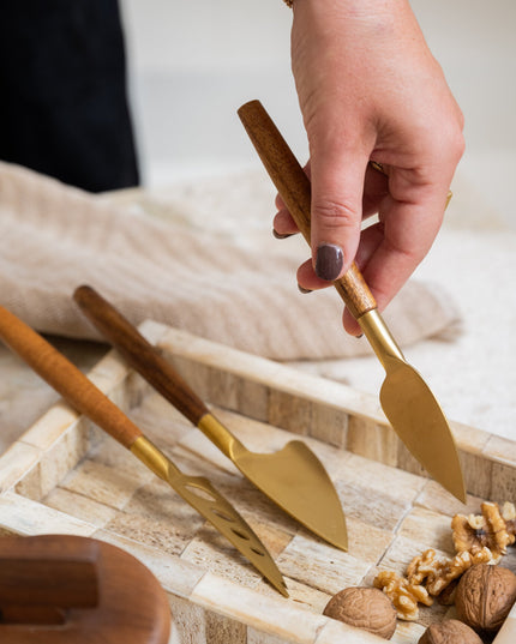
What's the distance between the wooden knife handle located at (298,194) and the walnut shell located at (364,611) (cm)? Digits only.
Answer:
20.4
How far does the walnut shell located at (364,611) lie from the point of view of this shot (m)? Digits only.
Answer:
0.601
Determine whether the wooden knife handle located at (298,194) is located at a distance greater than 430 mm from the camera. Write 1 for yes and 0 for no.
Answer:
1
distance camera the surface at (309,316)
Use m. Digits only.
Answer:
0.853
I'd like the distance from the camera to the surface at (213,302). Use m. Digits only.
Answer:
0.838
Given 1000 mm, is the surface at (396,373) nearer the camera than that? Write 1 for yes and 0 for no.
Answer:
1
